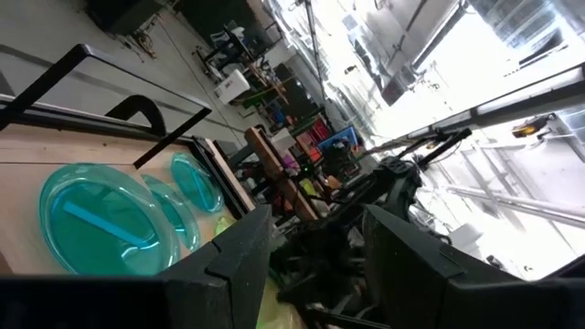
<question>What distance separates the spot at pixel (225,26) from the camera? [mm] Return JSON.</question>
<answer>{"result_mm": 4815}</answer>
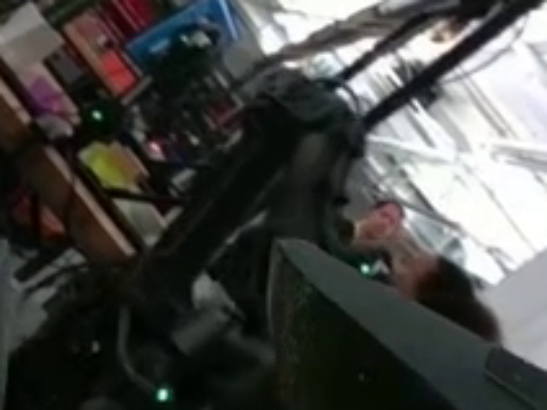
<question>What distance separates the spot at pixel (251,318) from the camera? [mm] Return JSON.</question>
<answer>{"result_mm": 568}</answer>
